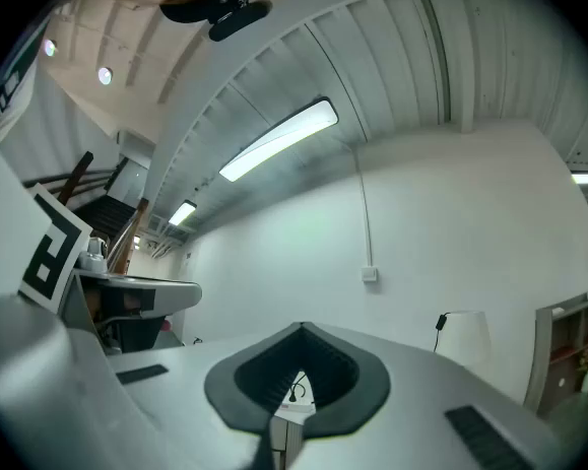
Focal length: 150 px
Taking depth into account, the spot at pixel [291, 181] and the spot at pixel [220, 297] are 1.7 metres apart.
Of the pair the spot at pixel [365, 129] and the spot at pixel [216, 258], the one farther out is the spot at pixel [216, 258].
The scene depth at the spot at pixel [216, 208] is 2.8 metres.
For the spot at pixel [220, 297] versus the spot at pixel [185, 226], the deeper object is the spot at pixel [185, 226].
The camera's distance to the spot at pixel [291, 181] comes out to 1.7 metres.
The spot at pixel [376, 115] is at a depth of 1.1 metres.
The spot at pixel [376, 115] lies at a distance from the spot at pixel [185, 226] of about 4.0 metres.
Measured in 3D, the distance from the spot at pixel [216, 258] to the spot at pixel [365, 129] is 2.5 metres.
